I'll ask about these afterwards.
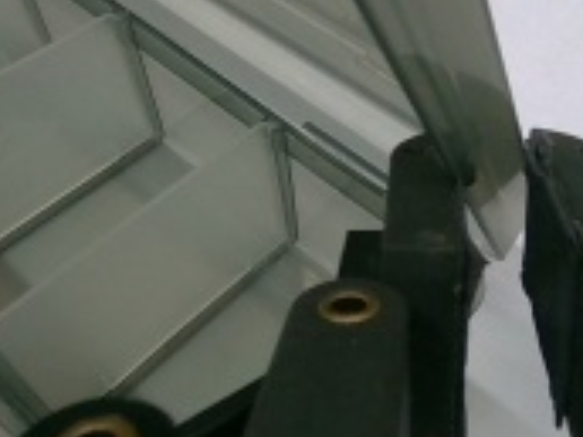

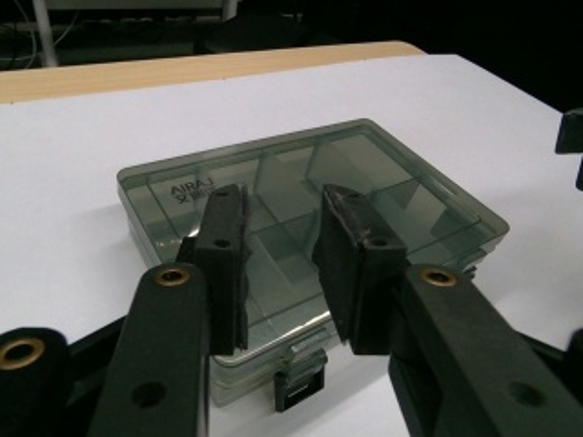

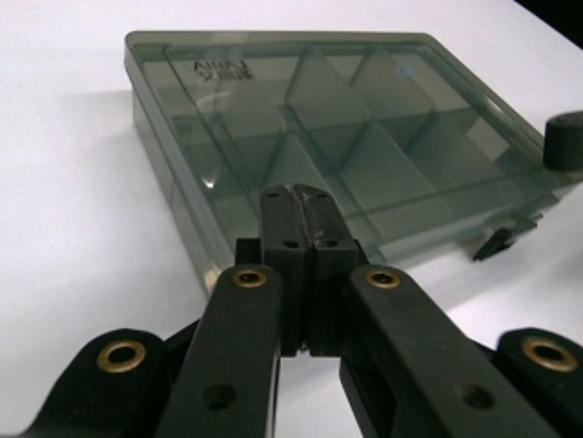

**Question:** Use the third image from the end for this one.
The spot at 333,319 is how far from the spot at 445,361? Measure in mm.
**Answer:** roughly 14 mm

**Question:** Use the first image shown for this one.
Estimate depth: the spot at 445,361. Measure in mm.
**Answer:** roughly 74 mm

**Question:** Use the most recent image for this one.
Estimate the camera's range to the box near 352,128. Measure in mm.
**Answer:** roughly 188 mm

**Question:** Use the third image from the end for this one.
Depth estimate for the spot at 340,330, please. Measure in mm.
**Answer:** roughly 67 mm

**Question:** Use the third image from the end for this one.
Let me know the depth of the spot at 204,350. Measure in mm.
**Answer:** roughly 162 mm

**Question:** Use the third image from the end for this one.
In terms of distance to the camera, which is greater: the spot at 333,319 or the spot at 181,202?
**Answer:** the spot at 181,202

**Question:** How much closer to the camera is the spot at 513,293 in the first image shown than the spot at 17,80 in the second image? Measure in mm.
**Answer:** 204 mm

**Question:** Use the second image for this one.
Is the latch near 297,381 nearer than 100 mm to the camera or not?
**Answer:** no

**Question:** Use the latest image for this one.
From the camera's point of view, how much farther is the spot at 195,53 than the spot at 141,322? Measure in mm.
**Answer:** roughly 44 mm

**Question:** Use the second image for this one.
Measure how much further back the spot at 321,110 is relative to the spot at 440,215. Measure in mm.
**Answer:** roughly 156 mm

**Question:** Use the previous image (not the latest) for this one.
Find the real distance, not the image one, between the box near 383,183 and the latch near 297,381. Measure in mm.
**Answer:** roughly 155 mm

